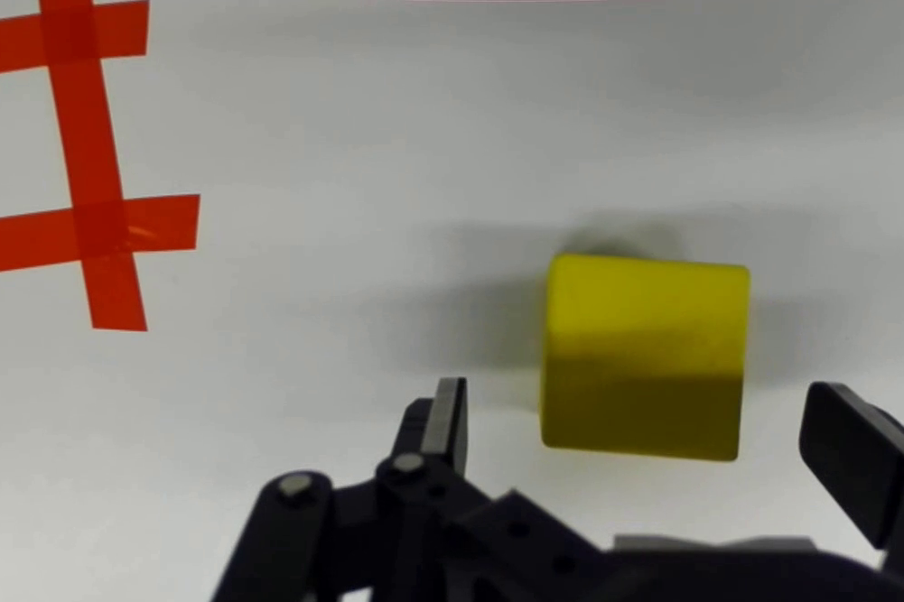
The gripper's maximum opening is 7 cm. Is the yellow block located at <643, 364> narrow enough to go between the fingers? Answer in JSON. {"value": true}
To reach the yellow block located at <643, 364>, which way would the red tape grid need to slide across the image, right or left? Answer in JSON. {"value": "right"}
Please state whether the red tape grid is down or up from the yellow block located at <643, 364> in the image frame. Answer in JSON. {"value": "up"}
